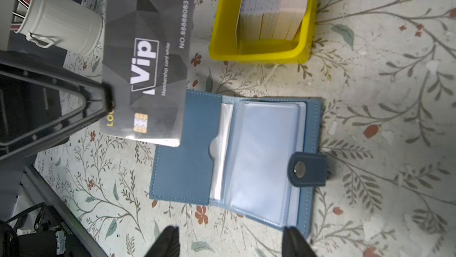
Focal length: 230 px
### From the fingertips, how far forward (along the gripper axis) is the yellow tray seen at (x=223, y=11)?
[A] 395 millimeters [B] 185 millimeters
B

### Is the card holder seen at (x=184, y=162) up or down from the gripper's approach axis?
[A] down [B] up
A

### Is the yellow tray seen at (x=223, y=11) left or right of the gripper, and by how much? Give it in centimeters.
Left by 1.1 centimeters.

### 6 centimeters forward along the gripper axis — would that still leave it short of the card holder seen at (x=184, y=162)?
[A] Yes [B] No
A

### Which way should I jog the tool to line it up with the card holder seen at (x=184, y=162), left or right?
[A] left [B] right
A

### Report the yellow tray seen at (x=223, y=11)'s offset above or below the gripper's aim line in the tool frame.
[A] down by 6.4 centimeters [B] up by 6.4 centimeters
B

